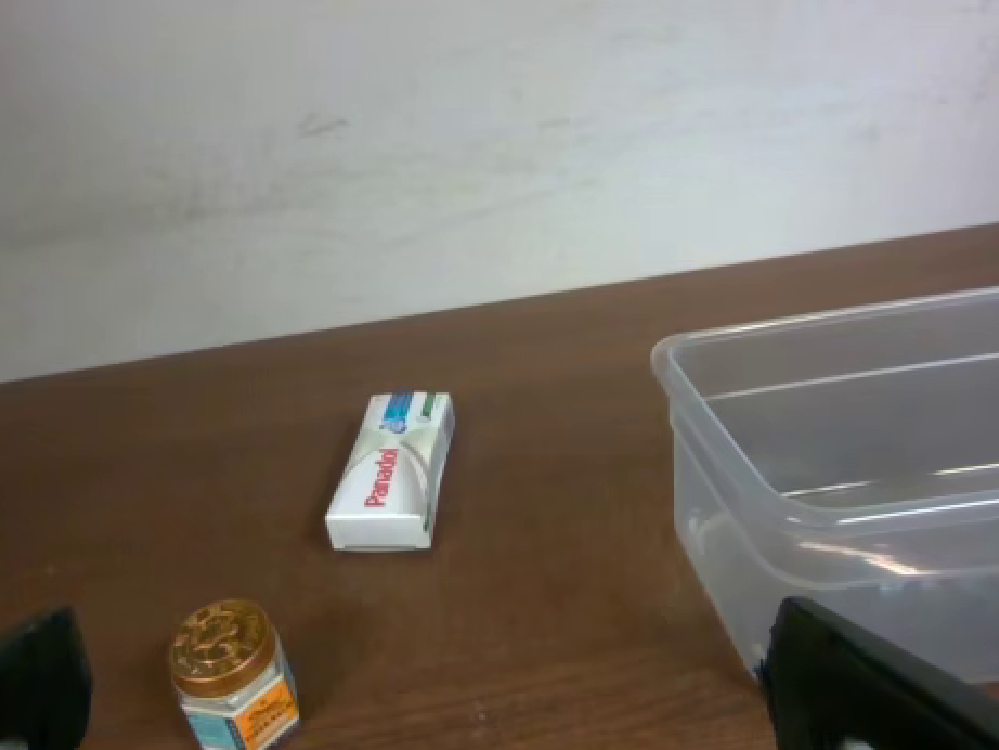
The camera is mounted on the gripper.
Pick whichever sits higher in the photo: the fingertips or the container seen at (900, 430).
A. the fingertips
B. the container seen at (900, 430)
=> B
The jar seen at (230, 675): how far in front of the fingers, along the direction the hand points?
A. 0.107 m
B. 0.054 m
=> A
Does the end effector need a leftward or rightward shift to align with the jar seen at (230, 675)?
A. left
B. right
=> A
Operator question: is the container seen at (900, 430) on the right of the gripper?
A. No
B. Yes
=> B
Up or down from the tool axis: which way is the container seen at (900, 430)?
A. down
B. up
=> A
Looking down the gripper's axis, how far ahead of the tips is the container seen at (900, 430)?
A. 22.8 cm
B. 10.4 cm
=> A
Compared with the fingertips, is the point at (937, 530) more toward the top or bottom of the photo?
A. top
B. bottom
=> A
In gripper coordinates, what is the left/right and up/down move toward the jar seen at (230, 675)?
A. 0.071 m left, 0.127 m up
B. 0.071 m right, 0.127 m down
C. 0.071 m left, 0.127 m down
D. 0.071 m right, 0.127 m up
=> C
